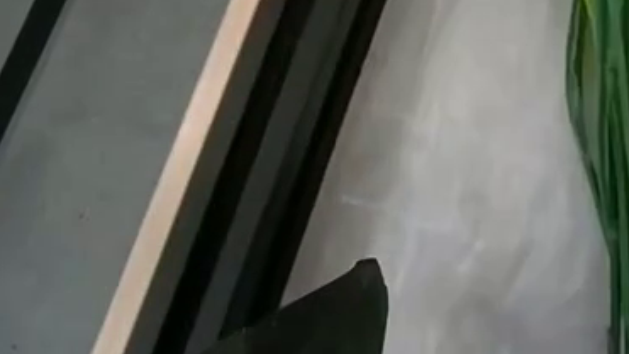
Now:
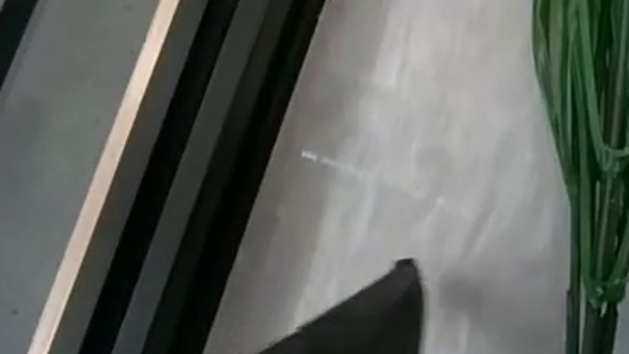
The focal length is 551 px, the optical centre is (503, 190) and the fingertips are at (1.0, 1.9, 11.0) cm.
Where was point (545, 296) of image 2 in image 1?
[583, 328]
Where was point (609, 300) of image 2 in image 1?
out of view
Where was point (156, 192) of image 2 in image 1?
[217, 228]
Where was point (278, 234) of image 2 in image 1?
[322, 273]
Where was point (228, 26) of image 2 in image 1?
[283, 80]
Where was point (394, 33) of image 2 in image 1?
[433, 86]
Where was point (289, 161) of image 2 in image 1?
[332, 210]
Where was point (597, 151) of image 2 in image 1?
out of view
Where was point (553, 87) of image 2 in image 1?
[590, 137]
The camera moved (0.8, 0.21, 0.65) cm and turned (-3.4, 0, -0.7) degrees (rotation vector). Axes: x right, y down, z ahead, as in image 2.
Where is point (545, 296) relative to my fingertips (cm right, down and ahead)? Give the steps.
Same point in image 1: (583, 328)
Lens distortion: small
With the camera's turn undone = (583, 328) rotated by (3.4, 0, 0.7) degrees = (580, 295)
Shift in x = 580 - 545 = 35 px
Pixels from centre = 580 - 503 = 77 px
Depth = (focal length × move right - pixels from centre × move ahead) / shift = (551 × 0.8 - 77 × 0.65) / 35 = (440.8 - 50.05) / 35 = 390.75 / 35 = 11.2 cm
Right of the camera = (x - centre x) × depth / focal length = (545 - 503) × 11.2 / 551 = 0.9 cm
Down from the camera = (y - centre y) × depth / focal length = (296 - 190) × 11.2 / 551 = 2.2 cm
From the fingertips = (right, down, depth) - fingertips = (0.9, 2.2, 11.2) - (1.0, 1.9, 11.0) = (-0.1, 0.3, 0.2) cm
Between the fingers? yes
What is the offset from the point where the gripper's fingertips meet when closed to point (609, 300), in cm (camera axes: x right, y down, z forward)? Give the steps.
Same point in image 1: out of view, so can't triangulate
Depth by eye ≈ 9.4 cm
Right of the camera = (x - centre x) × depth / focal length = (609 - 503) × 9.4 / 551 = 1.8 cm
Down from the camera = (y - centre y) × depth / focal length = (300 - 190) × 9.4 / 551 = 1.9 cm
From the fingertips = (right, down, depth) - fingertips = (1.8, 1.9, 9.4) - (1.0, 1.9, 11.0) = (0.8, 0.0, -1.6) cm
Between the fingers? yes
